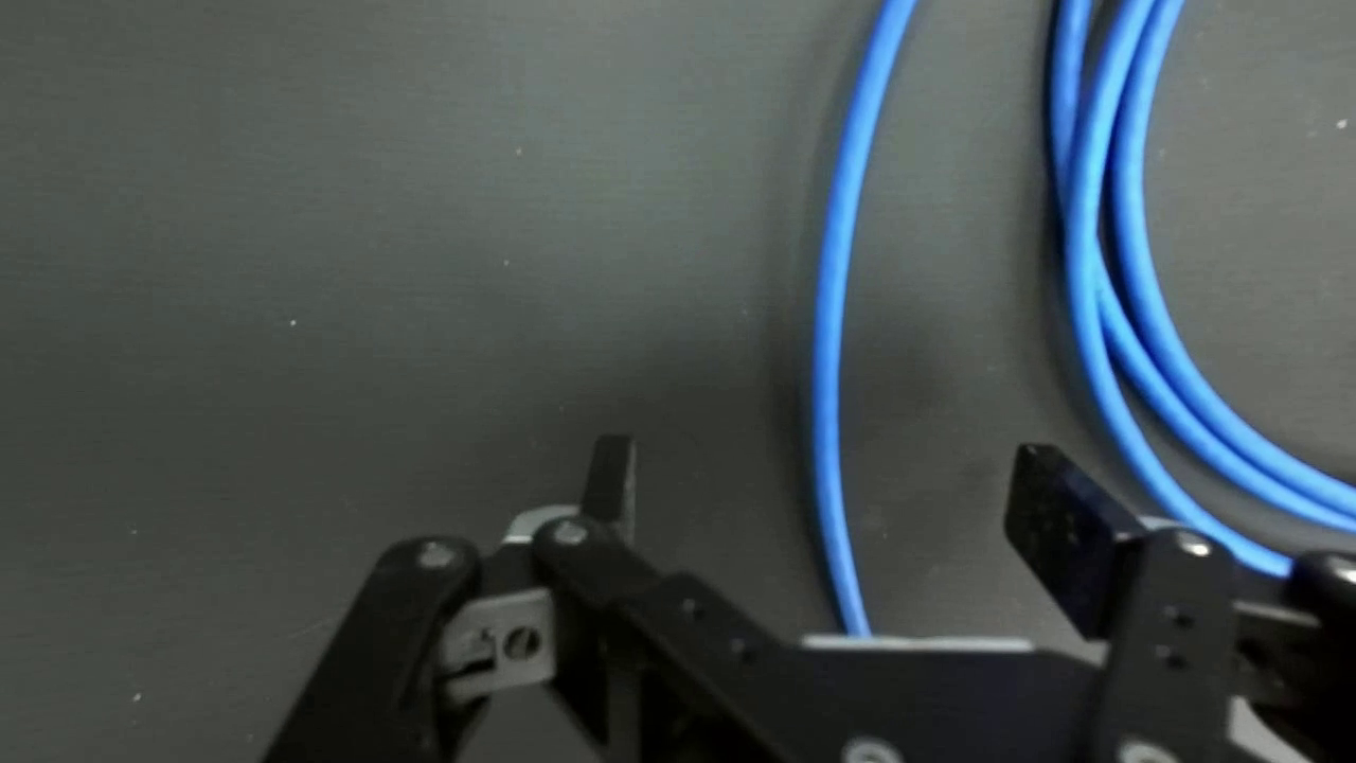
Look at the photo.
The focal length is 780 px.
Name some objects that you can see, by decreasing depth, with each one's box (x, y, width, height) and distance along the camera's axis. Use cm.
- blue cable: [1050, 0, 306, 575]; 16.6 cm
- blue cable: [811, 0, 104, 637]; 15.4 cm

